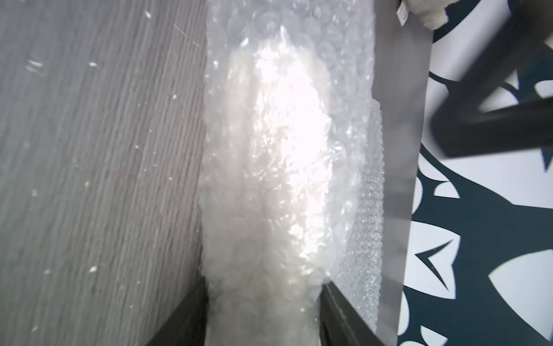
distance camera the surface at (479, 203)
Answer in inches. Approx. 14.3 inches
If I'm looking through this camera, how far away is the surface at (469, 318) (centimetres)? Approx. 34.6 centimetres
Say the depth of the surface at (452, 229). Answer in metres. Approx. 0.382 metres
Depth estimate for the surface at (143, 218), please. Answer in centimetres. Approx. 9.7 centimetres
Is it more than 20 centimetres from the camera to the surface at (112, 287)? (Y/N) N
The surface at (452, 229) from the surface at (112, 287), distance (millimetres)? Approx. 530 millimetres
